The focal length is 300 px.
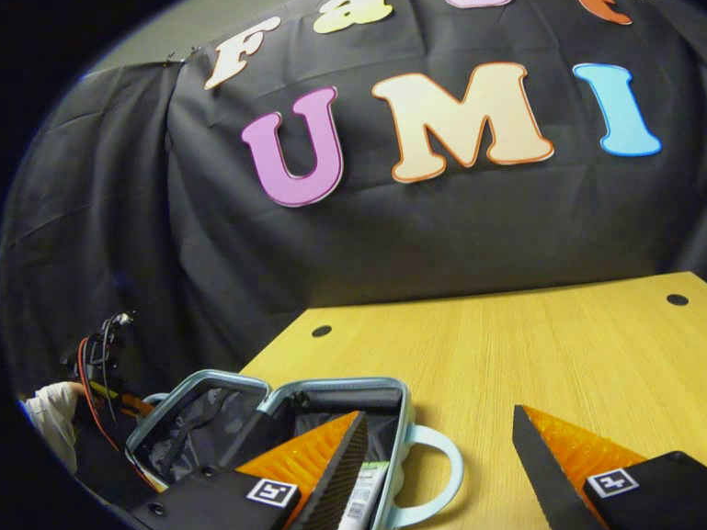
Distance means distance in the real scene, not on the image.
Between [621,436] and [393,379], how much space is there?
1.109 ft

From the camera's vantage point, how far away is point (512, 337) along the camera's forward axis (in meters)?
0.49

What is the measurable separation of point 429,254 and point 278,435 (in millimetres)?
541

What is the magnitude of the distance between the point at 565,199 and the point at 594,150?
6.53 inches

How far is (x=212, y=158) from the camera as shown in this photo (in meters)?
0.78

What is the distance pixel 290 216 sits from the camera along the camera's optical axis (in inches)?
29.75

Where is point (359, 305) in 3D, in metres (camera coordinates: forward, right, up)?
(0.823, 0.017, -0.129)

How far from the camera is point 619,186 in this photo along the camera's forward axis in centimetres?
45.1

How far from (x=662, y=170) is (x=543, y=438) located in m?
0.81

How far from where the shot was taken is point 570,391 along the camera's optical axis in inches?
12.07

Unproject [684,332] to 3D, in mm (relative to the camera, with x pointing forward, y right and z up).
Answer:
(266, 615, -136)

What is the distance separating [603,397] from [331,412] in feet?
1.39

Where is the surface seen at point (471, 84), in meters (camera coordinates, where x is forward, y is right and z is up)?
(0.510, 0.224, 0.477)

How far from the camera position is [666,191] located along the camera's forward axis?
0.39m

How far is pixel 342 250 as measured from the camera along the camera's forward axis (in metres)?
0.75

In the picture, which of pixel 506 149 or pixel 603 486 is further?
pixel 506 149

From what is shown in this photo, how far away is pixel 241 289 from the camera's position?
904 millimetres

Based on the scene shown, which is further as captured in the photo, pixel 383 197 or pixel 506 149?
pixel 383 197

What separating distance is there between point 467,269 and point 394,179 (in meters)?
0.30

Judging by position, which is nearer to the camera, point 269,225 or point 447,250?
point 447,250

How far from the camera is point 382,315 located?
0.74 m
